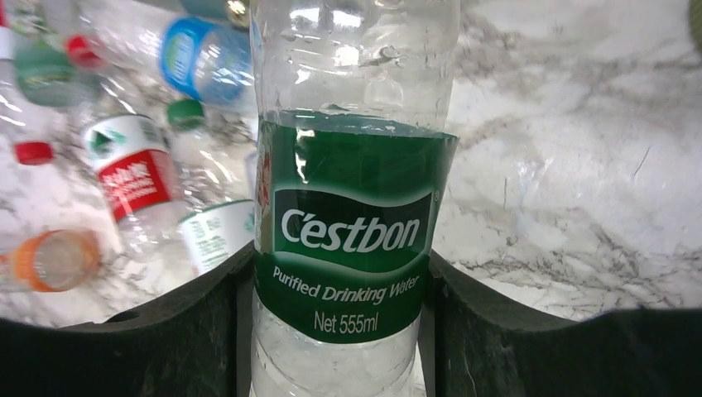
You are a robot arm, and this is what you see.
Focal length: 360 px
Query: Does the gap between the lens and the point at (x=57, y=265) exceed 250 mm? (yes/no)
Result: Yes
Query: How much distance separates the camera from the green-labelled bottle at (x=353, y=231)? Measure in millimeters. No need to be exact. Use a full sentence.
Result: Along the camera's viewing axis, the green-labelled bottle at (x=353, y=231) is 87 mm out.
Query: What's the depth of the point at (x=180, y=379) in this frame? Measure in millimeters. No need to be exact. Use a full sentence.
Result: The point at (x=180, y=379) is at a depth of 69 mm.
